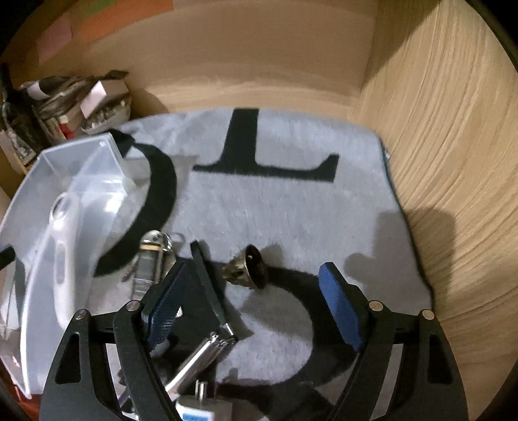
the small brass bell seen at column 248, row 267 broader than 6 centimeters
Nope
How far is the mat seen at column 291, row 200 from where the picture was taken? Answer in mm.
Maybe 198 millimeters.
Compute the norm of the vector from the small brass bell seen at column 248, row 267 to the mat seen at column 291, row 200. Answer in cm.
Around 8.9 centimeters.
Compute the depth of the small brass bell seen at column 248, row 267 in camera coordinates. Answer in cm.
I'd say 14.0 centimeters.
